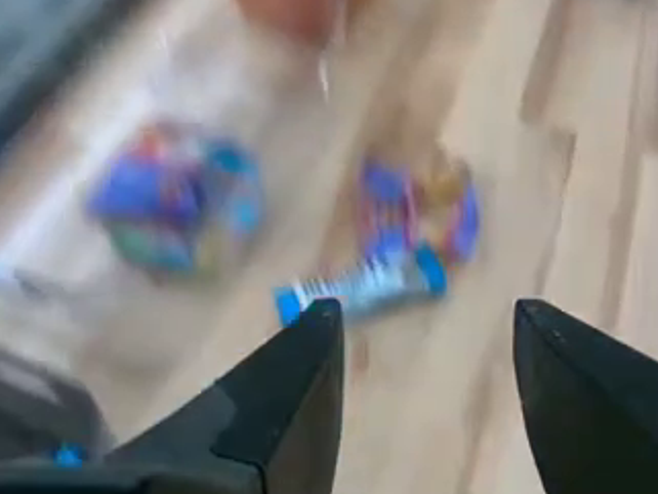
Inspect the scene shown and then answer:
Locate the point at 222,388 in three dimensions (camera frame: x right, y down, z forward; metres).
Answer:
(-0.012, 0.016, 0.075)

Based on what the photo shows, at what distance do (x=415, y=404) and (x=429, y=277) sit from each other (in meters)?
0.07

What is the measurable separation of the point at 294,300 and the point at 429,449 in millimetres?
108

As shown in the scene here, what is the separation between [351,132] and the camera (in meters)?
0.45

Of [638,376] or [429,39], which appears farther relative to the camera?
[429,39]

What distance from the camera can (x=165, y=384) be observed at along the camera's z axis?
36.0 cm

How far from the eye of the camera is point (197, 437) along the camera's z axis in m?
0.06

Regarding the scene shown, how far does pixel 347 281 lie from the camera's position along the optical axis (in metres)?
0.37

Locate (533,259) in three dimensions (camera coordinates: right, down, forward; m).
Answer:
(0.121, 0.007, 0.387)

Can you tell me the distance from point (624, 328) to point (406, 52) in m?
0.26

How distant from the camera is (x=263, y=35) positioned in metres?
0.51

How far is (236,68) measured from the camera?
19.40 inches

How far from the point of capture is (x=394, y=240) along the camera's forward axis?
0.39m

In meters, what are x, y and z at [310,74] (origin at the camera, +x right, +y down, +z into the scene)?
(-0.013, -0.127, 0.486)

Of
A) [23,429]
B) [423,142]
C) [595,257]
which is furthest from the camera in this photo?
[423,142]

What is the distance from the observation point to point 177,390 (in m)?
0.36

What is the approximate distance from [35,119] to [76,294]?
153 mm

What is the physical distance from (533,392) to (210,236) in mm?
313

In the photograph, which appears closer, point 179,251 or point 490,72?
point 179,251

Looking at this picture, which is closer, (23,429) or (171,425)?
(171,425)

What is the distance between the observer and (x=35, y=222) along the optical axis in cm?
42.4

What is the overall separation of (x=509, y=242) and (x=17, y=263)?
0.29 meters

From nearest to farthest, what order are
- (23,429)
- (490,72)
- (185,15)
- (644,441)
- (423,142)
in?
(644,441) → (23,429) → (423,142) → (490,72) → (185,15)
